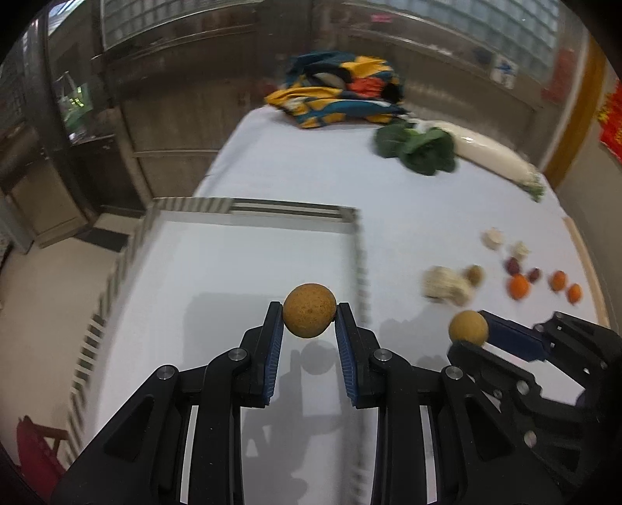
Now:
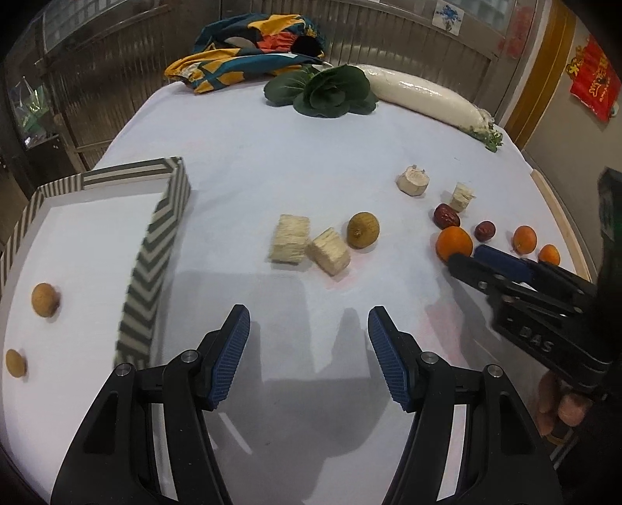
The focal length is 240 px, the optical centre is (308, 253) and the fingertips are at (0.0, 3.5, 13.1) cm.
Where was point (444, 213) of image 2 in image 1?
[512, 264]
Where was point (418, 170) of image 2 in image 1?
[496, 231]
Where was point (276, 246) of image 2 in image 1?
[437, 288]
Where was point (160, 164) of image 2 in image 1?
[333, 210]
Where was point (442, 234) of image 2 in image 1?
[513, 280]
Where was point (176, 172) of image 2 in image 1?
[360, 222]
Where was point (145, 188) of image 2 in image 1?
[304, 225]
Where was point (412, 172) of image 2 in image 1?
[493, 232]
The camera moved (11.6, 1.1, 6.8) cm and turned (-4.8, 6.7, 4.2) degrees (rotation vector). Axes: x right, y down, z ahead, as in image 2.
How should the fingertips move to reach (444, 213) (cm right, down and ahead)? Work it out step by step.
In image 1: (512, 264)
Lens distortion: too large to triangulate
Depth by eye ~ 18.9 cm
Right of the camera ~ 12.3 cm
Down from the camera ~ -3.6 cm
Offset = (right, down, depth) - fingertips = (12.3, -3.6, 18.9) - (0.0, 3.5, 13.1) = (12.3, -7.1, 5.8) cm
Between the fingers? no
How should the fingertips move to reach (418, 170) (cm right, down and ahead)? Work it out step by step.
In image 1: (496, 231)
Lens distortion: too large to triangulate
Depth by eye ~ 21.0 cm
Right of the camera ~ 11.0 cm
Down from the camera ~ -8.2 cm
Offset = (right, down, depth) - fingertips = (11.0, -8.2, 21.0) - (0.0, 3.5, 13.1) = (11.0, -11.7, 7.9) cm
Between the fingers? no
